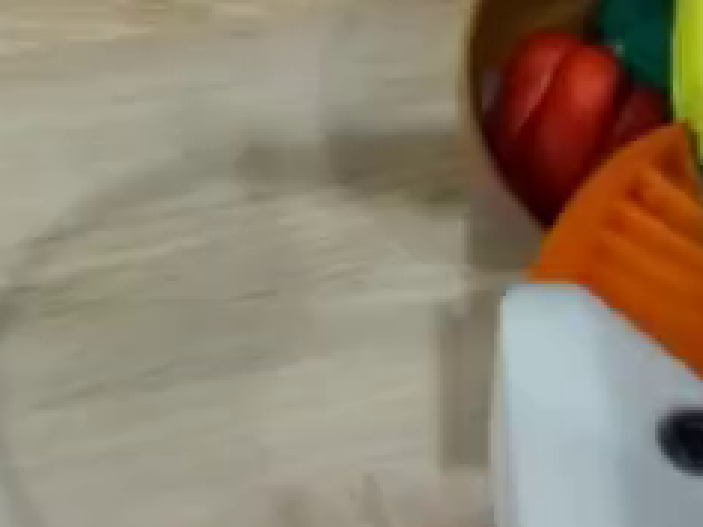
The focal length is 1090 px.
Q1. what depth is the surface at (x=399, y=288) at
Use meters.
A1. 0.441 m, roughly.

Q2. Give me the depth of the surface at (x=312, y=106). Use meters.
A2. Looks like 0.461 m.

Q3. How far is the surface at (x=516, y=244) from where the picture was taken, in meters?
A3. 0.442 m.

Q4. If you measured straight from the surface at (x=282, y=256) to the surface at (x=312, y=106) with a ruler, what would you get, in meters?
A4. Estimated: 0.066 m.

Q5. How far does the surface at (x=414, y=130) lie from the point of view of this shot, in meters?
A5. 0.456 m from the camera.

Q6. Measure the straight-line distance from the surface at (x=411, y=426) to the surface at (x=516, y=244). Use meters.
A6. 0.085 m

